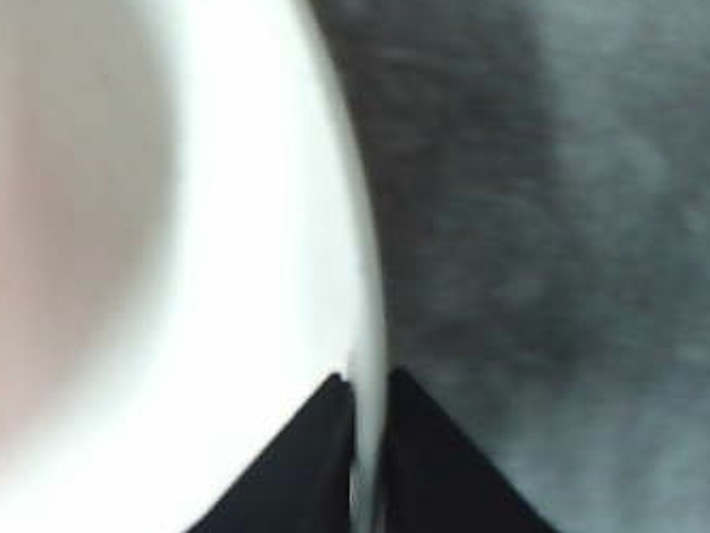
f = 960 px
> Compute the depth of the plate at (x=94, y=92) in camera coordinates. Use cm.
I'd estimate 14.4cm.
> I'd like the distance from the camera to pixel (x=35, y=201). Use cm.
Maybe 15.0cm.
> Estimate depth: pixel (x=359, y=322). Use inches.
Its depth is about 5.3in.
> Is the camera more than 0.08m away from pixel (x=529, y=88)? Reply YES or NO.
YES.
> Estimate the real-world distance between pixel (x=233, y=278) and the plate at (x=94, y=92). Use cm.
Best guess: 3.6cm.
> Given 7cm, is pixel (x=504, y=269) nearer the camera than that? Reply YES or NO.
NO.
